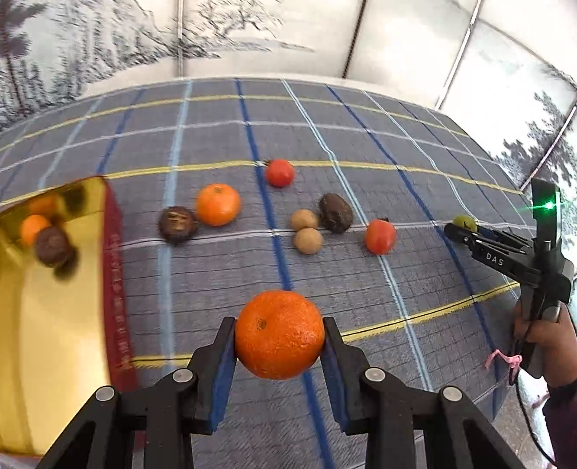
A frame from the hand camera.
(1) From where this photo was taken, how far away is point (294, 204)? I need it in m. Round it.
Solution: Maybe 0.28 m.
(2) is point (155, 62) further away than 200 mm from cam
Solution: Yes.
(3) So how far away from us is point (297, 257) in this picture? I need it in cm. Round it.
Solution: Approximately 24 cm.
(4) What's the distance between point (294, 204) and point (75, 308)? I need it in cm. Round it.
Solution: Estimated: 24 cm.
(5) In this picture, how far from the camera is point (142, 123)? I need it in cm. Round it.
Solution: 36 cm from the camera.
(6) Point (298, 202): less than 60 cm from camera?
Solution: Yes.
